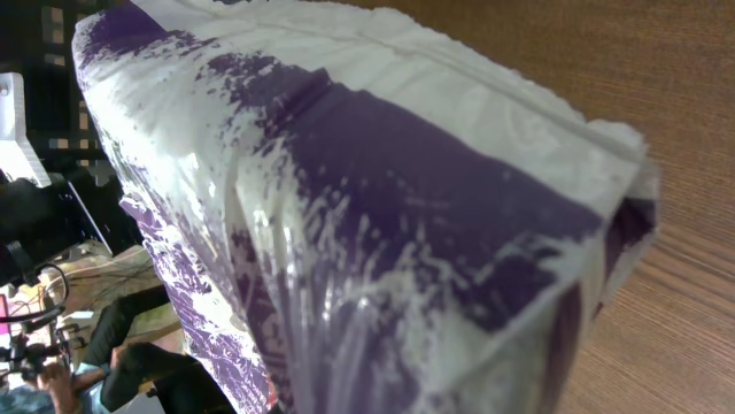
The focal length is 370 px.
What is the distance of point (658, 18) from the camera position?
0.229m

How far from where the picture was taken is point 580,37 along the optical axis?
0.258 metres

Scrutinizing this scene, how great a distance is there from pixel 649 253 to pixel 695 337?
0.182ft

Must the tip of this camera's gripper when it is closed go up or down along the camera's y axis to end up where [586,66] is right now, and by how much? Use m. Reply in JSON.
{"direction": "up", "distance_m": 0.132}

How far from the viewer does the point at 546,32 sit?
0.273 m

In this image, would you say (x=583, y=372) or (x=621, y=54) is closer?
(x=621, y=54)

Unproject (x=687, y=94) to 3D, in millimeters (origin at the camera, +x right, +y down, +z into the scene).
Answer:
(195, -67, 223)

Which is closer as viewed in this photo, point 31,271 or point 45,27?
point 31,271

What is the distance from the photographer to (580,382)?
10.89 inches

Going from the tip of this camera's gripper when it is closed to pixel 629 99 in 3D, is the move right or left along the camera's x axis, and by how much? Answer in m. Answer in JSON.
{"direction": "right", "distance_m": 0.174}

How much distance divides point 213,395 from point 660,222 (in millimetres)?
466

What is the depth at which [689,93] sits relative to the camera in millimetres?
222

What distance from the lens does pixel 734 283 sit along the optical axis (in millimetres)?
216

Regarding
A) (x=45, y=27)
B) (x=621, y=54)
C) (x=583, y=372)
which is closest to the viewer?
(x=621, y=54)

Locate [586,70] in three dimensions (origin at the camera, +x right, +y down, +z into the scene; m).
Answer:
(0.154, -0.094, 0.257)

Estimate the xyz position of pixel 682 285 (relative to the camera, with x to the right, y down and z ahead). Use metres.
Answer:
(0.200, 0.050, 0.231)

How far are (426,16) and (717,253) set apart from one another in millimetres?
279

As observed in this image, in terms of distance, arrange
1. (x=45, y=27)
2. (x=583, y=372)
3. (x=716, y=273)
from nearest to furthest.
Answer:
1. (x=716, y=273)
2. (x=583, y=372)
3. (x=45, y=27)

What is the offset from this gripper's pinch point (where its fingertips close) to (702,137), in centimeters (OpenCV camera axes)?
(20.1, -7.5, 12.5)

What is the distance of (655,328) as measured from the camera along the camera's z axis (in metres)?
0.243

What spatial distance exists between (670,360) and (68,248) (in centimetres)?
41.0

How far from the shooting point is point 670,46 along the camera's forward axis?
226 millimetres

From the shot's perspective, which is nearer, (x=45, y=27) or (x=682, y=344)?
(x=682, y=344)

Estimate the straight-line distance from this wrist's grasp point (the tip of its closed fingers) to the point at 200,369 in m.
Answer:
0.443

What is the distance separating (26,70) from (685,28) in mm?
405

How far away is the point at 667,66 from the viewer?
0.746 ft

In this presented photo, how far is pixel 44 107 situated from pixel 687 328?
43.4 centimetres
